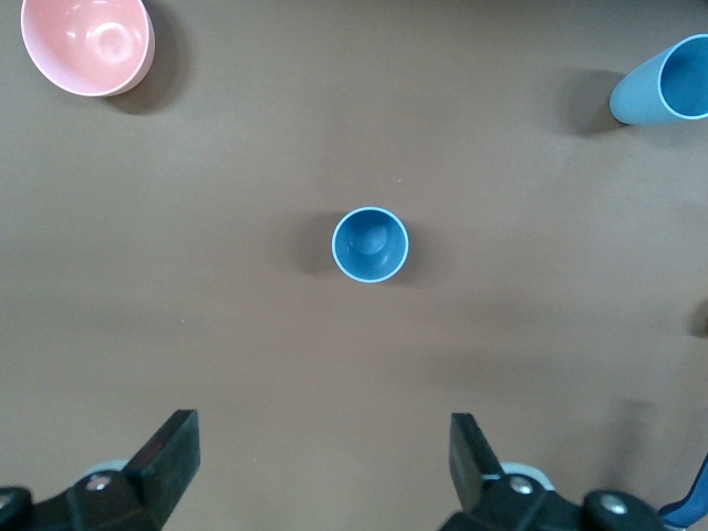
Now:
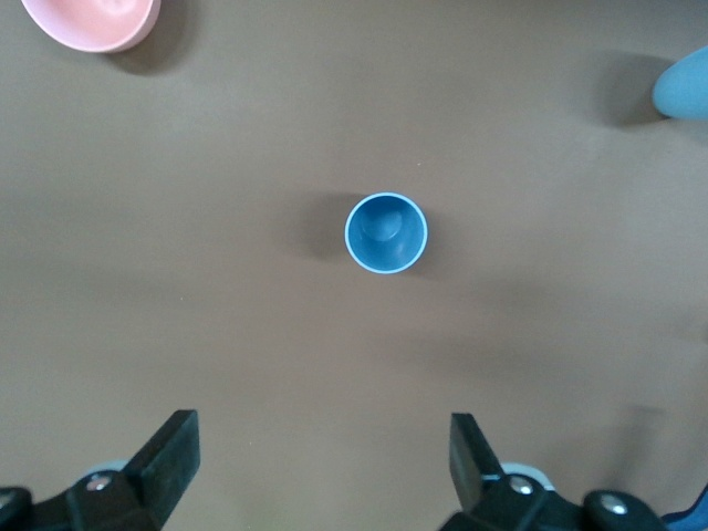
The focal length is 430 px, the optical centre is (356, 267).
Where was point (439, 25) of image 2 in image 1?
[409, 54]
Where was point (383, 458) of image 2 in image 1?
[385, 466]
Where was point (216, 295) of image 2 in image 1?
[215, 315]
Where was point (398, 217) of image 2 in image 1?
[383, 231]
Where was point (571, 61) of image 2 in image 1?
[532, 78]
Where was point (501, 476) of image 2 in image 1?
on the gripper
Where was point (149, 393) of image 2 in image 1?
[155, 414]
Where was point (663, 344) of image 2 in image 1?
[645, 338]
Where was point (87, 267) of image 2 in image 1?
[93, 295]
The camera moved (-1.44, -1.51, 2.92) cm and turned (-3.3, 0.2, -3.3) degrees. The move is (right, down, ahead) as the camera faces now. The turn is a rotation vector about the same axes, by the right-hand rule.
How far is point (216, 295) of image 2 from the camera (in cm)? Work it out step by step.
In image 1: (215, 315)
Lens distortion: small
Corrected for the turn = (215, 315) rotated by (3.3, -0.2, 3.3) degrees = (212, 282)
Shift in y = 282 − 295 = -13 px
Pixels from centre = 282 − 267 = 15 px
Depth = (focal length × move down − pixels from centre × move ahead) / shift = (430 × (-1.51) − 15 × 2.92) / (-13) = (-649.3 − 43.8) / (-13) = -693.1 / (-13) = 53.3 cm
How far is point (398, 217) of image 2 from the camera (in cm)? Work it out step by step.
In image 1: (383, 231)
Lens distortion: small
Corrected for the turn = (383, 231) rotated by (3.3, -0.2, 3.3) degrees = (384, 208)
Shift in x = 384 − 398 = -14 px
Pixels from centre = 384 − 356 = 28 px
Depth = (focal length × move right − pixels from centre × move ahead) / shift = (430 × (-1.44) − 28 × 2.92) / (-14) = (-619.2 − 81.76) / (-14) = -700.96 / (-14) = 50.1 cm
